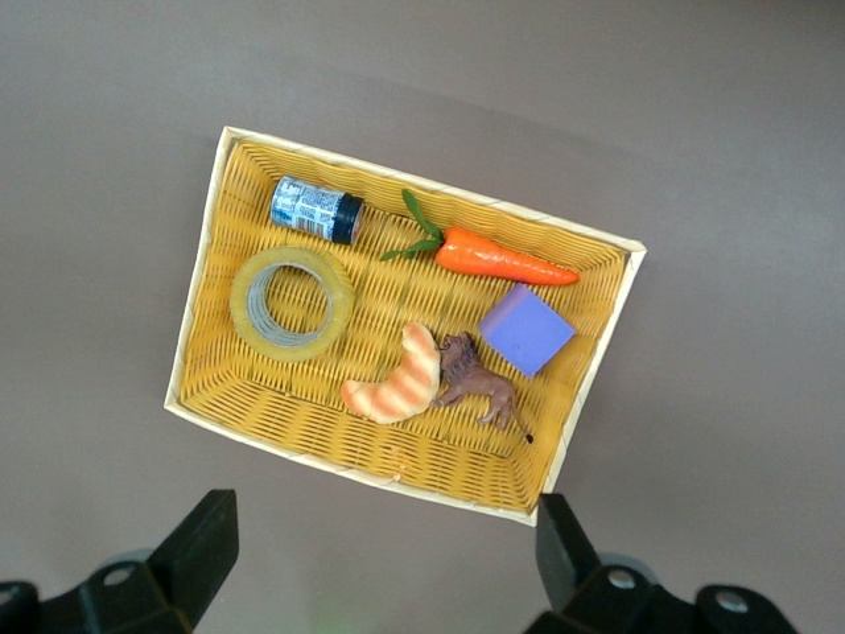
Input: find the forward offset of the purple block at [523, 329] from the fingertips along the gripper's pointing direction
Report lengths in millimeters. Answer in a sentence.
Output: The along-axis distance from the fingertips to the purple block at [523, 329] works out to 309 millimeters.
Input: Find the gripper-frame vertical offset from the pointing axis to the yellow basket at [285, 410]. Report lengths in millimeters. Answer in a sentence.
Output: The up/down move of the end effector in its own frame that lines it up with the yellow basket at [285, 410] is 80 millimeters down.
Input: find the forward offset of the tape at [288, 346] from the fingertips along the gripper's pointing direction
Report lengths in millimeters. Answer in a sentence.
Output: The along-axis distance from the fingertips to the tape at [288, 346] works out to 334 millimeters.
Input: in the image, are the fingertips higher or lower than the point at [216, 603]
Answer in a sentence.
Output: The fingertips are higher in the image.
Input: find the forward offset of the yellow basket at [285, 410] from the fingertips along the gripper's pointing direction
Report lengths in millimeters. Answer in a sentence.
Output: The along-axis distance from the fingertips to the yellow basket at [285, 410] works out to 370 millimeters.
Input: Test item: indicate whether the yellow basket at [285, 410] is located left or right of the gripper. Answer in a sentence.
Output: To reach the yellow basket at [285, 410], the hand has to go left.
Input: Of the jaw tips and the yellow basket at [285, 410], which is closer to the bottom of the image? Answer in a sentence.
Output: The jaw tips are nearer the bottom of the image than the yellow basket at [285, 410].
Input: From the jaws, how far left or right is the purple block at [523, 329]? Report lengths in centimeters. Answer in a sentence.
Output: Lining my fingers up with the purple block at [523, 329] takes a sideways move of 10.3 centimeters right.
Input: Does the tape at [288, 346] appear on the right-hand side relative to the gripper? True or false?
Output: false
